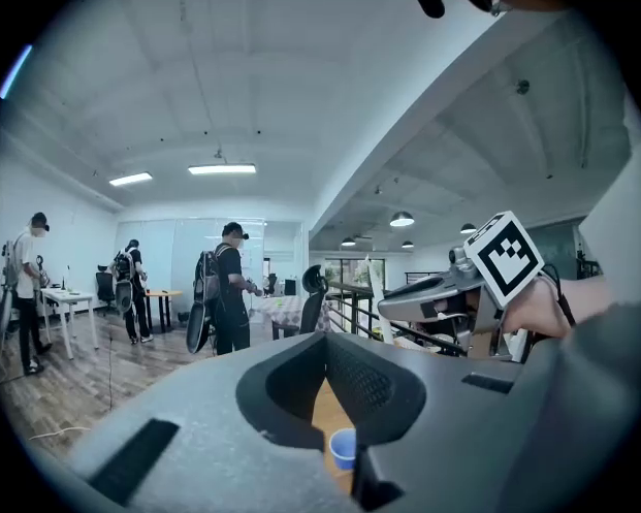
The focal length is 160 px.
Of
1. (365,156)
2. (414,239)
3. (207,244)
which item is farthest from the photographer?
(414,239)

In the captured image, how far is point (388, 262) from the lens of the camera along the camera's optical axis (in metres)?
6.720

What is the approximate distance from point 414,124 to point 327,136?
2.029m

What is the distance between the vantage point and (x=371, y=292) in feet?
4.447

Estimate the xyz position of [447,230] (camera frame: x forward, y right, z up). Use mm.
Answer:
(5156, 5071, 1039)

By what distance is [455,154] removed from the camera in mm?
2463

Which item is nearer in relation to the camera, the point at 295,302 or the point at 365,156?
the point at 365,156

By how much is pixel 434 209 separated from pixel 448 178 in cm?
197.4

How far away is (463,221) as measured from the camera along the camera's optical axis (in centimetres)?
452.0

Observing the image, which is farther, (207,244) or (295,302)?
(207,244)

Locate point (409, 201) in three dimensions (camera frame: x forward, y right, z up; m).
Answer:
(4.790, 3.064, 1.903)

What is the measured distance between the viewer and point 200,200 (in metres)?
3.178

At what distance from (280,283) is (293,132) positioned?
12.420 ft

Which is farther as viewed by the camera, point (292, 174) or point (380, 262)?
point (380, 262)

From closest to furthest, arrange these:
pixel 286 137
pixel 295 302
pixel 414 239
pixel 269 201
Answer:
1. pixel 295 302
2. pixel 286 137
3. pixel 269 201
4. pixel 414 239

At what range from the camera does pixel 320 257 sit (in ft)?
21.221

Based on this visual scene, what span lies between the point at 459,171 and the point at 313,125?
3860 millimetres

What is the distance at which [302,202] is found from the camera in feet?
12.452

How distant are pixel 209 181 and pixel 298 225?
2.586 meters

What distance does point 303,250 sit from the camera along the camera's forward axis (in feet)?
12.066

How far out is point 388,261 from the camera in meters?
6.725

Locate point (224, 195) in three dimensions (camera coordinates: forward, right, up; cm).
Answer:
(334.1, -235.1, 149.0)

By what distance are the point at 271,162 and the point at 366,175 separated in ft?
8.689
